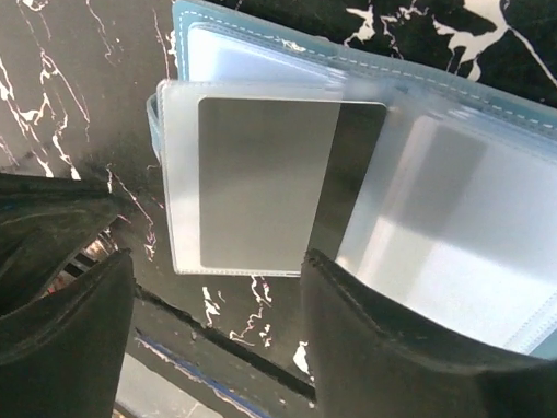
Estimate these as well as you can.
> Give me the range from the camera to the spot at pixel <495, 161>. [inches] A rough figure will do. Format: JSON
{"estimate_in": 5}
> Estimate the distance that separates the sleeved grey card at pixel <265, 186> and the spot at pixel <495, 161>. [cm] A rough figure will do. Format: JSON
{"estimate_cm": 7}
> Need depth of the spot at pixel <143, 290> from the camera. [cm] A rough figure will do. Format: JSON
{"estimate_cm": 35}
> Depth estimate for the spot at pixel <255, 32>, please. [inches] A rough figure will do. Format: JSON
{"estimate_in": 6}
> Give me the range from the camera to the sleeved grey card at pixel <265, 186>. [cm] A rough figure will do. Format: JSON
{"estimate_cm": 16}
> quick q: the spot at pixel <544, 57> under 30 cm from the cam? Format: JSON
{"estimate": true}
